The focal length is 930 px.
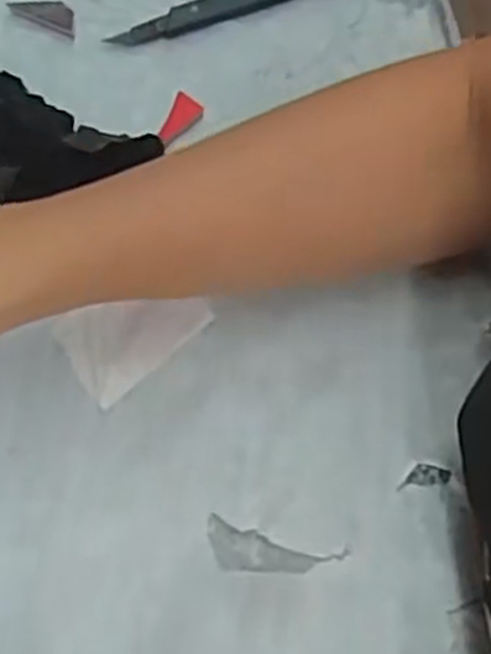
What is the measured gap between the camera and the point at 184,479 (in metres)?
0.378

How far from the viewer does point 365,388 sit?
1.304ft

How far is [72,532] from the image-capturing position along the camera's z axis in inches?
14.58

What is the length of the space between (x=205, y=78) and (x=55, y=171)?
9.2 cm

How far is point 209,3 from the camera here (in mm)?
459

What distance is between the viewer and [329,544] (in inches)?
14.74

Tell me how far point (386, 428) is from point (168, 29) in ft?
0.728

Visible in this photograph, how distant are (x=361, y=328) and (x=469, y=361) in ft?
0.150

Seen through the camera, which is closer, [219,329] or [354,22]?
[219,329]

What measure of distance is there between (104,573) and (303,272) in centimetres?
13.5

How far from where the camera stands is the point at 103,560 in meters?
0.368

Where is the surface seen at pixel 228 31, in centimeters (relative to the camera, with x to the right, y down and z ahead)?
(-0.8, -15.0, 46.1)

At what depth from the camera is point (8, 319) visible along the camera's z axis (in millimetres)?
331

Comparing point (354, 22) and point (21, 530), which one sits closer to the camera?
point (21, 530)

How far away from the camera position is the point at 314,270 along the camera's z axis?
36.8 cm

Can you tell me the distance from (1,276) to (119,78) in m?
0.165

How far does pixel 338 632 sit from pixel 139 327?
13.7 centimetres

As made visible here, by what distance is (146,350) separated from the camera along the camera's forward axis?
0.395 m

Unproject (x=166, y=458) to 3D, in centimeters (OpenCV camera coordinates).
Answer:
(-3.2, 5.0, 38.0)

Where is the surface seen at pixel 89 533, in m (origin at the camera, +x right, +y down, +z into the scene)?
(-0.060, 0.077, 0.370)
